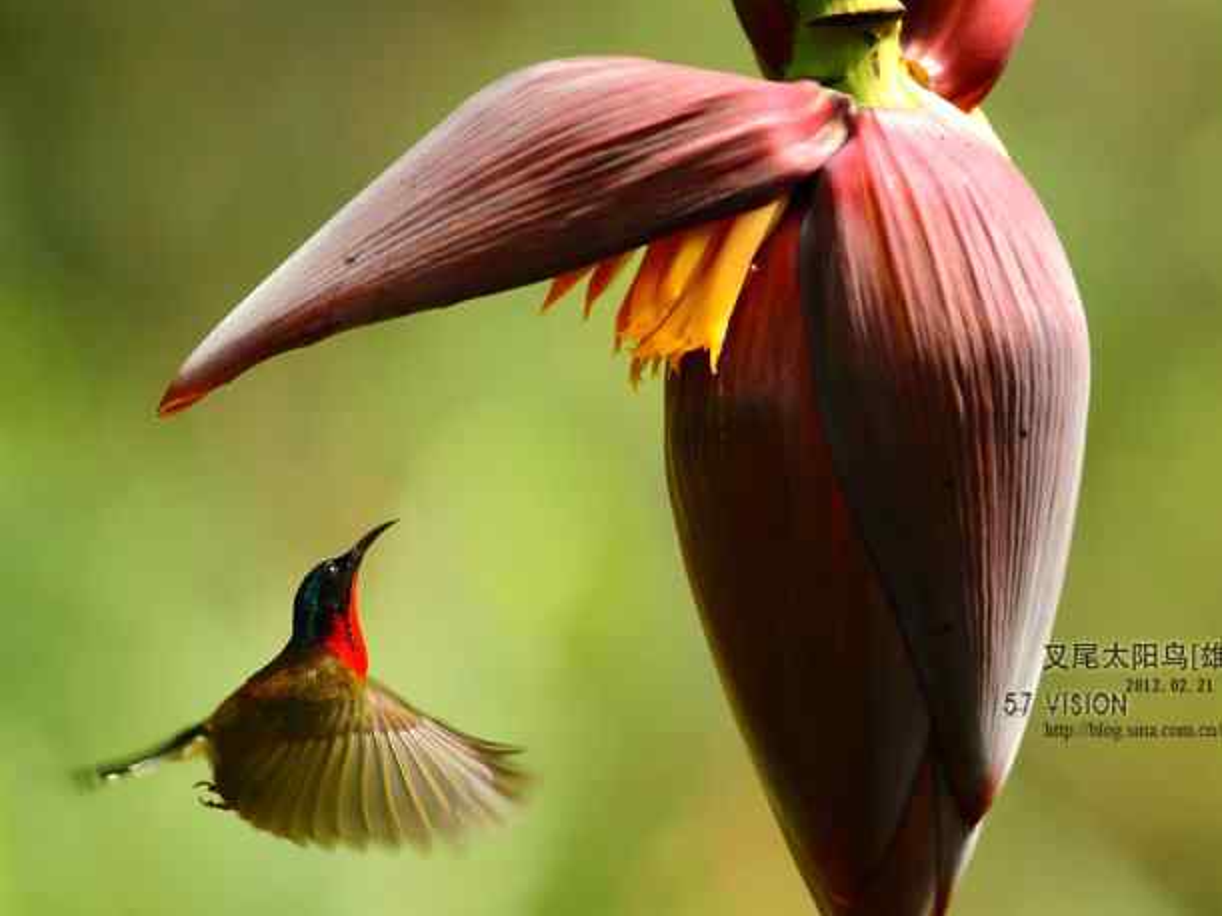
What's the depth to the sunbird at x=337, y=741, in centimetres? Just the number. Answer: 79.4
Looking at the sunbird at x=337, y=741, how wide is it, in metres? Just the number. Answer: 0.068
